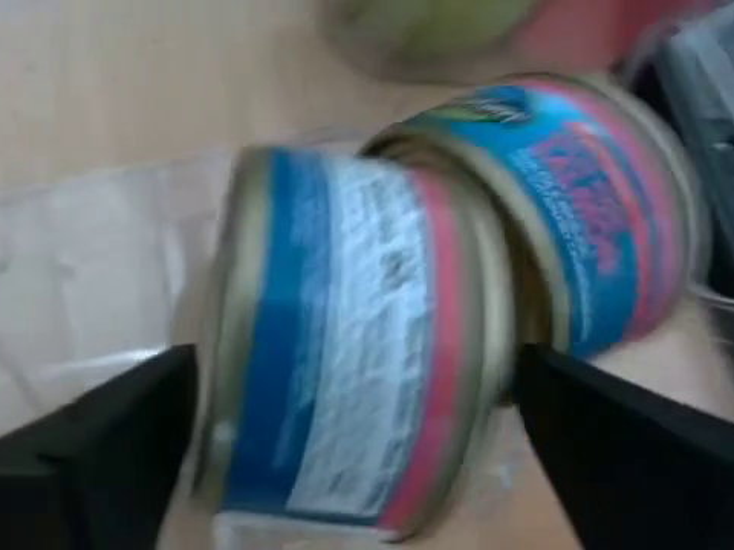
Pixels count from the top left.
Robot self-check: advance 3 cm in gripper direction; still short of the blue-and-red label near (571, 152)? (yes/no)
no
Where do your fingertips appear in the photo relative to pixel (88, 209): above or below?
below
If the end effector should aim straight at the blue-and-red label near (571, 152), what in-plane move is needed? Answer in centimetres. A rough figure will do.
right by 5 cm and up by 4 cm
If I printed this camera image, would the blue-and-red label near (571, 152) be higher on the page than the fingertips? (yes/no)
yes
